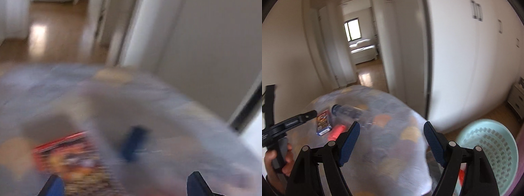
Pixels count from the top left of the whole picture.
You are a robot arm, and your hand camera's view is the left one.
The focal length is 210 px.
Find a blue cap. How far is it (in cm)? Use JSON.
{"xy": [134, 142], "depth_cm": 21.9}
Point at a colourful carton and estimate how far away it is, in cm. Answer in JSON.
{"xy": [89, 180], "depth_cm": 18.7}
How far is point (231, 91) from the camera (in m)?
0.555
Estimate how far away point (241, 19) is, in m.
0.497
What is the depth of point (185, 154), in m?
0.261
